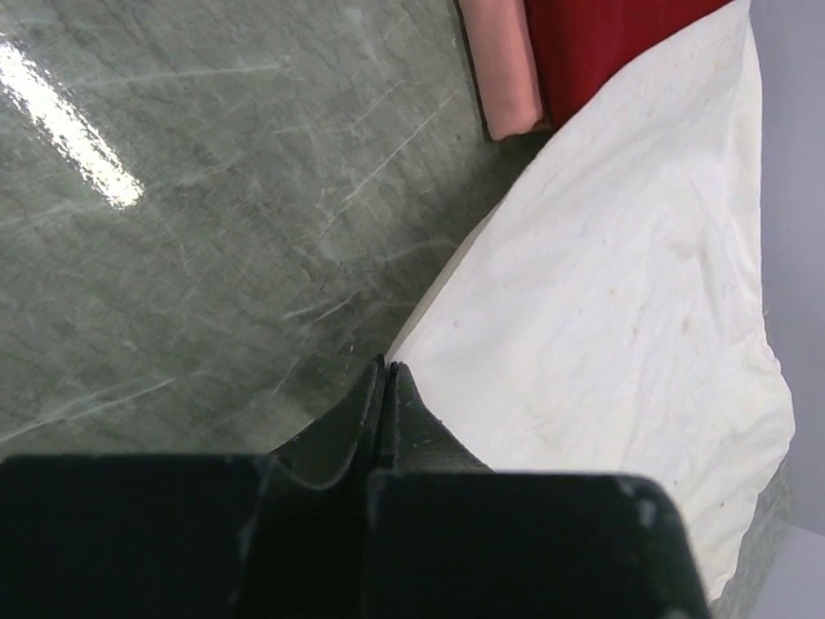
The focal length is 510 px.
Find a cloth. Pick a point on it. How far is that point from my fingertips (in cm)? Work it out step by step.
Where the fingertips would meet: at (390, 372), depth ≈ 14.9 cm
Cloth: at (494, 22), depth ≈ 23.5 cm
Ahead = object depth − fingertip depth = 23.5 − 14.9 = 8.6 cm
Right of the fingertips ≈ 4.5 cm
Down from the fingertips ≈ -15.4 cm
Total distance = √(ahead² + right² + down²) = √(8.6² + 4.5² + (-15.4)²) = 18.2 cm
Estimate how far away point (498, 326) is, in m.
0.290
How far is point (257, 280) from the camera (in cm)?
20.8
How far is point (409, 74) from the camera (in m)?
0.237
